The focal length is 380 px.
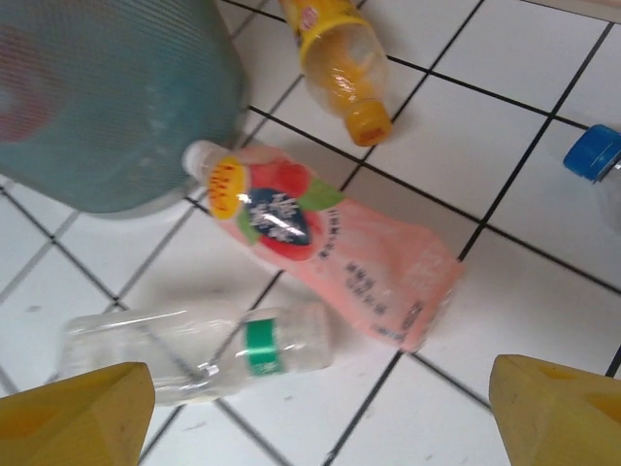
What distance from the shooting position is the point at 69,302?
31.4 cm

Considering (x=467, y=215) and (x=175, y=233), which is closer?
(x=467, y=215)

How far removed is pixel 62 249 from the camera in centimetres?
33.7

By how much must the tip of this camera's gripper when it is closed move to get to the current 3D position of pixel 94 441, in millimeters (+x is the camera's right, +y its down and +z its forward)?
(-42, 4, -22)

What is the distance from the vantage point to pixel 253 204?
23.5 centimetres

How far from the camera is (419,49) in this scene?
1.077ft

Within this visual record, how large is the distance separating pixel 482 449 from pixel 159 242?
0.884 ft

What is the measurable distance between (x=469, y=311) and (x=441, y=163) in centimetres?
11.0

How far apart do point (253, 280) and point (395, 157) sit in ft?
0.466

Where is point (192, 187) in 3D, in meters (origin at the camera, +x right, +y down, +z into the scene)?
(-0.101, -0.042, 0.329)

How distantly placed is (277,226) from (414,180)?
0.117m

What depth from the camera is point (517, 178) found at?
26.6 cm

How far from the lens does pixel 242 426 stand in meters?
0.246

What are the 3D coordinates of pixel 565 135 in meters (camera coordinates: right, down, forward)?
(0.181, -0.072, 0.269)

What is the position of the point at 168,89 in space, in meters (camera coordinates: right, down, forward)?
(-0.097, -0.101, 0.261)

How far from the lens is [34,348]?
305 millimetres

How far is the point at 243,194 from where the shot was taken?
0.238 m

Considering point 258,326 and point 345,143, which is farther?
point 345,143

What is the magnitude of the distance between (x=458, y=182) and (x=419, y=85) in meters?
0.095

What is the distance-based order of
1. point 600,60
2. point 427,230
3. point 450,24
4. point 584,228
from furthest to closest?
point 450,24, point 600,60, point 584,228, point 427,230

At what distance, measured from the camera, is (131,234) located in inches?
12.81

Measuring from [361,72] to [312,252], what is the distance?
0.145m

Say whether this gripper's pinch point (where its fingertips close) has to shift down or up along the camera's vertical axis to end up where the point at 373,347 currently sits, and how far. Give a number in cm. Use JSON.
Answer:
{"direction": "down", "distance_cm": 3.6}

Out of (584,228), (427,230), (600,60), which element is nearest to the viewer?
(427,230)

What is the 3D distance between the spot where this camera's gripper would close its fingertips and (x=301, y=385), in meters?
0.166

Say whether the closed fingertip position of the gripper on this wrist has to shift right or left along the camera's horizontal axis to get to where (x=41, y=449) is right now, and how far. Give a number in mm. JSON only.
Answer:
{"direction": "left", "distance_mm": 43}

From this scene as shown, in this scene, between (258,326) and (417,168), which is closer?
(258,326)
